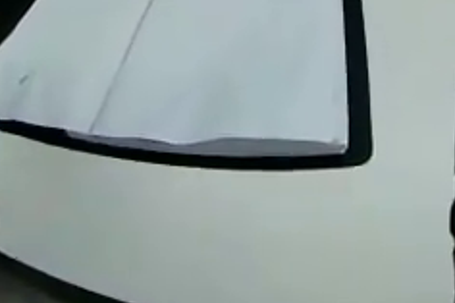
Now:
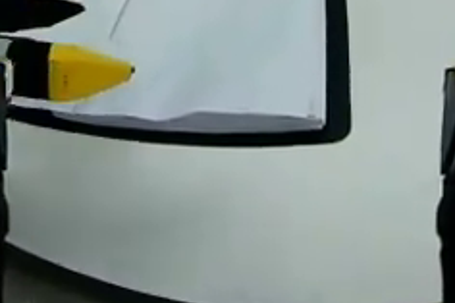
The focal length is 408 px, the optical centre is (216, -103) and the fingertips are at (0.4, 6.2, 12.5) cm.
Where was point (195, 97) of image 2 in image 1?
[217, 122]
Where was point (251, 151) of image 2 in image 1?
[273, 174]
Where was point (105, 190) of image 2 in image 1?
[121, 210]
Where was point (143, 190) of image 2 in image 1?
[162, 210]
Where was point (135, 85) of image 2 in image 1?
[155, 109]
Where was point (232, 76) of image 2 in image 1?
[254, 101]
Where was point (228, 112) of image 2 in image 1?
[251, 137]
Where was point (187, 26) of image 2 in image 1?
[206, 49]
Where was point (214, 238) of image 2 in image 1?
[238, 258]
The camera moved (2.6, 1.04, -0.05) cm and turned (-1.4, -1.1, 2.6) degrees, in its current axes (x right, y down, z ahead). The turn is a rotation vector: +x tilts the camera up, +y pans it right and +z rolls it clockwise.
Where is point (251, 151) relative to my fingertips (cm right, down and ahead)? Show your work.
Match in image 1: (273, 174)
Lens distortion: too large to triangulate
Depth ≈ 21.4 cm
Right of the camera ≈ 2.2 cm
Down from the camera ≈ 15.5 cm
Offset = (right, down, depth) − fingertips = (2.2, 15.5, 21.4) − (0.4, 6.2, 12.5) = (1.8, 9.3, 8.9) cm
Would the fingertips close on that exact spot? no
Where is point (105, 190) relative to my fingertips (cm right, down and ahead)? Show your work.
Match in image 1: (121, 210)
Lens distortion: too large to triangulate
Depth ≈ 21.1 cm
Right of the camera ≈ -7.3 cm
Down from the camera ≈ 19.3 cm
Offset = (right, down, depth) − fingertips = (-7.3, 19.3, 21.1) − (0.4, 6.2, 12.5) = (-7.7, 13.1, 8.6) cm
Would the fingertips close on that exact spot? no
